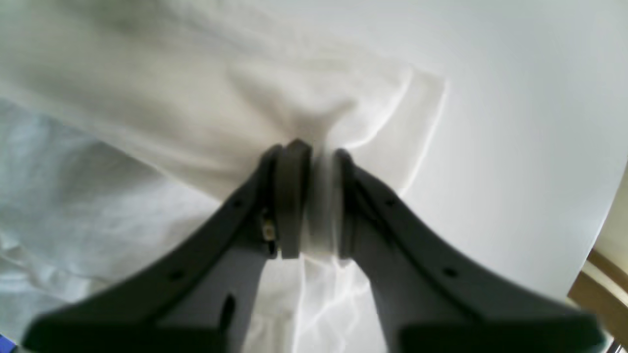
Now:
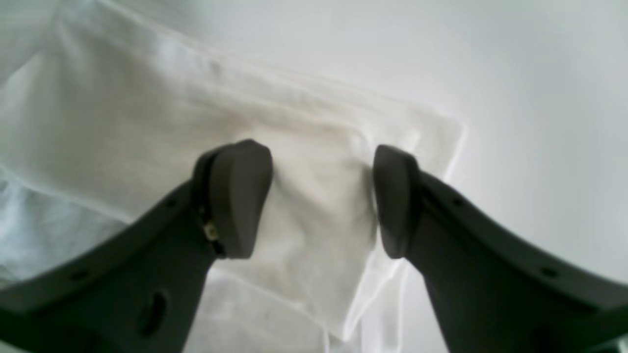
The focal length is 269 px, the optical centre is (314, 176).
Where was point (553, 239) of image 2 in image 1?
[499, 208]
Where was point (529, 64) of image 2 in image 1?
[496, 49]
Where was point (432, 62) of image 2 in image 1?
[418, 33]
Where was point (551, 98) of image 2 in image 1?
[510, 83]
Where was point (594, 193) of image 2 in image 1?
[535, 171]
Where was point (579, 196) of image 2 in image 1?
[523, 172]
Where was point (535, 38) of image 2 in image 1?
[503, 27]
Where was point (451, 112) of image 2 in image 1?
[429, 83]
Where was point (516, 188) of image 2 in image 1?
[475, 160]
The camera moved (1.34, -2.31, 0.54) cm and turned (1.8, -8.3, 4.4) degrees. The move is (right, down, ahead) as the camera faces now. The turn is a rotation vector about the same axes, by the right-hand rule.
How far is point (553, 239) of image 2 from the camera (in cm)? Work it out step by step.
Same point in image 1: (499, 208)
Lens distortion: small
Without the rotation = (499, 208) rotated by (-1.8, 8.3, -4.4) degrees = (567, 203)
Parallax in y = 203 - 239 = -36 px
Pixels from centre = 203 - 176 = 27 px
Depth = (focal length · move down - pixels from centre · move ahead) / parallax = (269 · (-2.31) - 27 · 0.54) / (-36) = (-621.39 - 14.58) / (-36) = -635.97 / (-36) = 17.7 cm
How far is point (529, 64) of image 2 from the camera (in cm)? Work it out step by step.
Same point in image 1: (496, 49)
Lens distortion: small
Without the rotation = (496, 49) rotated by (-1.8, 8.3, -4.4) degrees = (544, 29)
Parallax in y = 29 - 64 = -35 px
Pixels from centre = 29 - 176 = -147 px
Depth = (focal length · move down - pixels from centre · move ahead) / parallax = (269 · (-2.31) - (-147) · 0.54) / (-35) = (-621.39 - (-79.38)) / (-35) = -542.01 / (-35) = 15.5 cm
